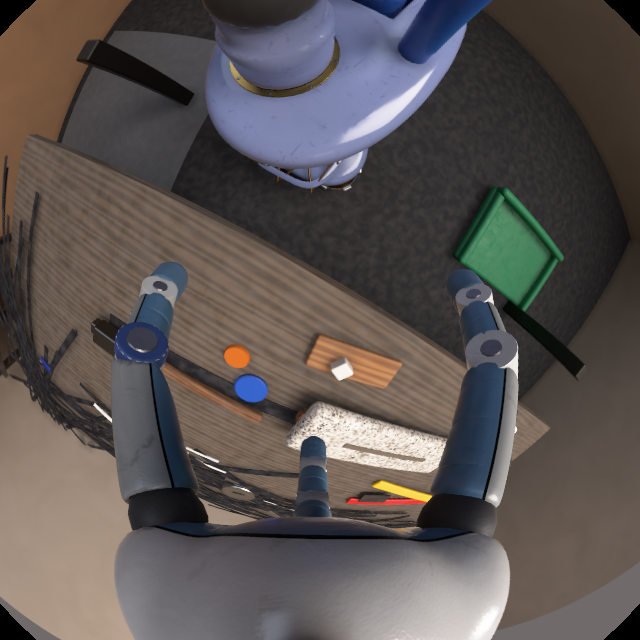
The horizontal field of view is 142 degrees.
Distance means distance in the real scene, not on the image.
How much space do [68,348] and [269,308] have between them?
811 mm

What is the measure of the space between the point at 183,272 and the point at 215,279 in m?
0.435

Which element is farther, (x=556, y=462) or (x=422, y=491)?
(x=556, y=462)

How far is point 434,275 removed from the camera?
1.310 meters

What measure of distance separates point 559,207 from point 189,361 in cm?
213.8

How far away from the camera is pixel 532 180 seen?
100.1cm

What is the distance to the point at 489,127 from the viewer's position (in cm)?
89.3

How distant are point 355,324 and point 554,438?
7.280ft

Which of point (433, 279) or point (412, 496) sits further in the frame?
point (433, 279)

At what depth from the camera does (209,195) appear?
1.107 metres

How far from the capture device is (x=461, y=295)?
96mm

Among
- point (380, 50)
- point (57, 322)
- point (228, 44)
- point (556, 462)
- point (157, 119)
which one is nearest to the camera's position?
point (228, 44)

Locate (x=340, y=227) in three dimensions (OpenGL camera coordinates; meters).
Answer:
(0.100, 0.451, -1.200)

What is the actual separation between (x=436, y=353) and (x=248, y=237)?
0.515 m

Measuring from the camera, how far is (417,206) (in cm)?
113.9

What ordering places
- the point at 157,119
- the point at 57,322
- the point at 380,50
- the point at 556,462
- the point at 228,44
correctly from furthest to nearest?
1. the point at 556,462
2. the point at 157,119
3. the point at 57,322
4. the point at 380,50
5. the point at 228,44

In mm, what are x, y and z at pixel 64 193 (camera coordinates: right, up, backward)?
(-675, 334, -377)

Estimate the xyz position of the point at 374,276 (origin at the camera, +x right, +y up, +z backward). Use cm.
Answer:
(28.6, 22.8, -131.9)

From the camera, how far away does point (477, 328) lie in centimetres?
7.6

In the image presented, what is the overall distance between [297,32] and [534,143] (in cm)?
167.4

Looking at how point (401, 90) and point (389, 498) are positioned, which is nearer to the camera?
point (401, 90)

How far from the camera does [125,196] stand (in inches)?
16.14

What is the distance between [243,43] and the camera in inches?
5.82
